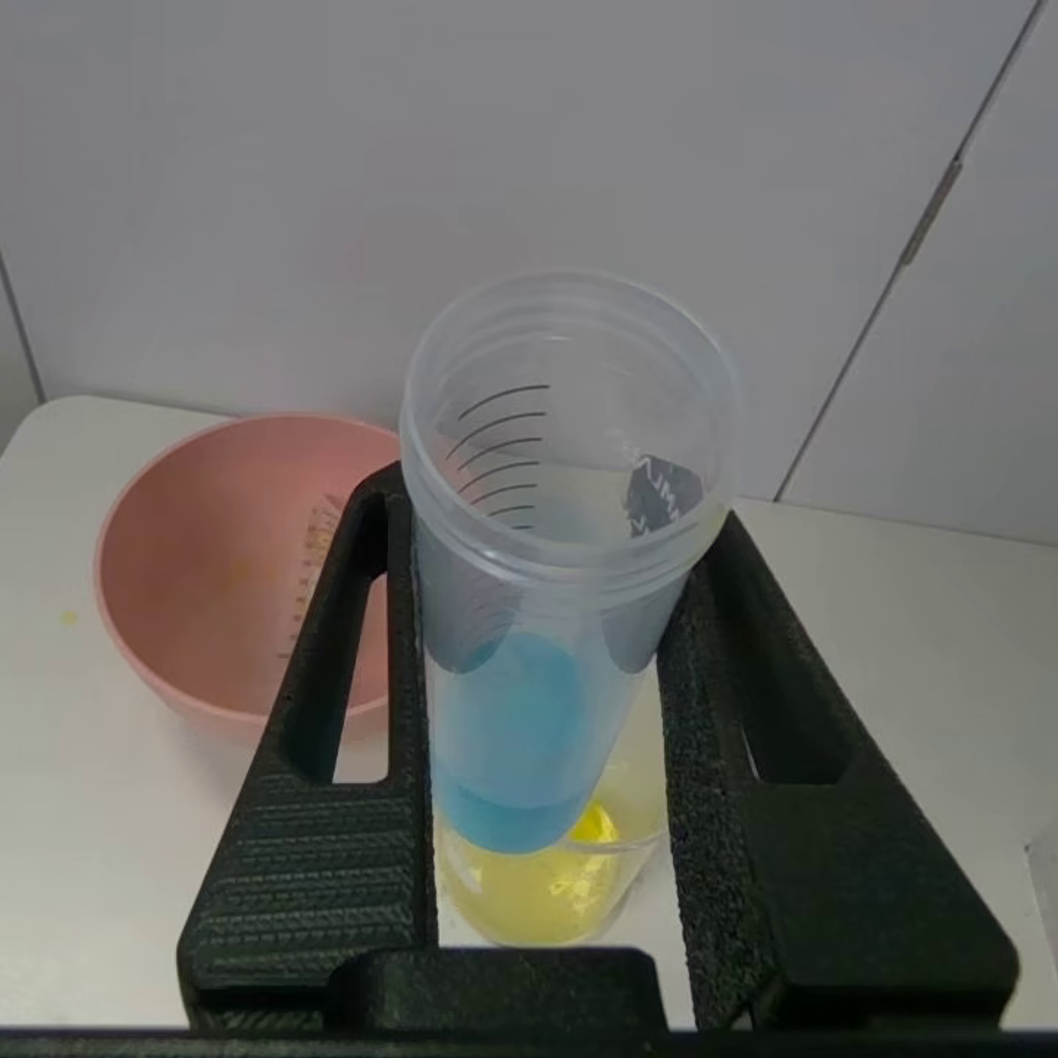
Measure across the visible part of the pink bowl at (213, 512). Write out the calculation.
Real size: about 12.8 cm
Edge pixels: (153, 687), (288, 414)
Apparent size = sqrt((288 - 153)^2 + (687 - 414)^2) = 305 px
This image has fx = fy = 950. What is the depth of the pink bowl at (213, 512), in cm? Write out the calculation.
Distance = focal length * real size / apparent size = 950 * 12.8 / 305 = 39.9 cm
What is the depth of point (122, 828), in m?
0.376
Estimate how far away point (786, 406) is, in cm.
46.5
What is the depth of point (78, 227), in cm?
42.4
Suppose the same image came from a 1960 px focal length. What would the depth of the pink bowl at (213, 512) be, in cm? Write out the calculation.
Distance = focal length * real size / apparent size = 1960 * 12.8 / 305 = 82.3 cm
